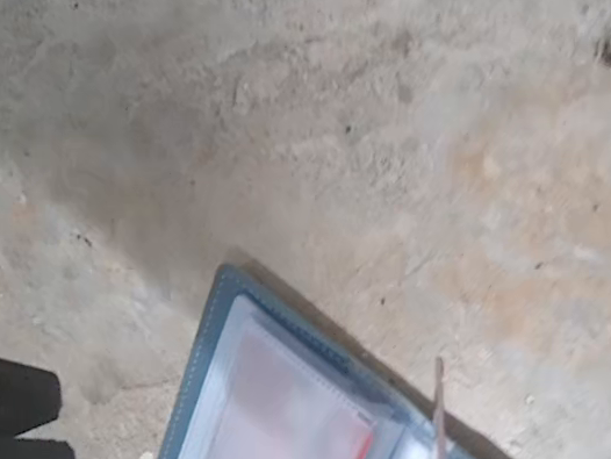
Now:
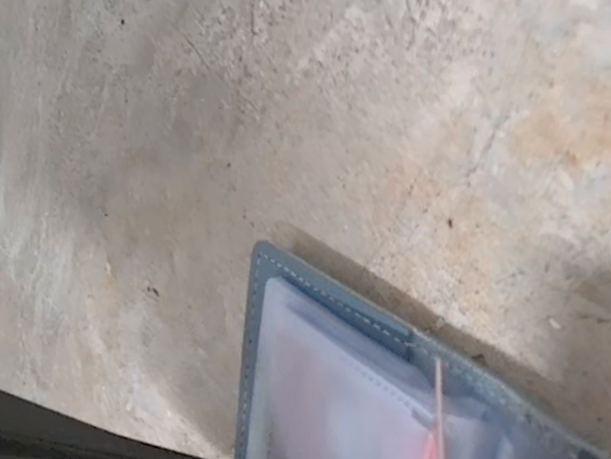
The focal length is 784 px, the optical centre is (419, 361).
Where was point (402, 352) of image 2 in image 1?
[341, 368]
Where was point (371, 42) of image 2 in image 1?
[341, 166]
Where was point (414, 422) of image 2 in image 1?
[356, 417]
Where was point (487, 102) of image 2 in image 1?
[420, 245]
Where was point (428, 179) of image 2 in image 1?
[370, 270]
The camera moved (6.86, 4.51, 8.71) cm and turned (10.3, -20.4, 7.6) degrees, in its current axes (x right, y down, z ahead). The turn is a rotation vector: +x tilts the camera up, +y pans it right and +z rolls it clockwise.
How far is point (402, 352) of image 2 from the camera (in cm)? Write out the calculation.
Same point in image 1: (341, 368)
Lens distortion: small
With the camera's turn undone = (341, 368) rotated by (-10.3, 20.4, -7.6) degrees = (638, 506)
Disparity in x = 638 - 402 = 236 px
Pixels from centre = 638 - 419 = 219 px
Depth = (focal length × move right - pixels from centre × move ahead) / disparity = (784 × 6.86 - 219 × 8.71) / 236 = (5378.24 - 1907.49) / 236 = 3470.75 / 236 = 14.7 cm
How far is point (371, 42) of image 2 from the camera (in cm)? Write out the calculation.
Same point in image 1: (341, 166)
Lens distortion: small, but non-square pixels can throw off triangulation
Depth by eye ≈ 15.7 cm
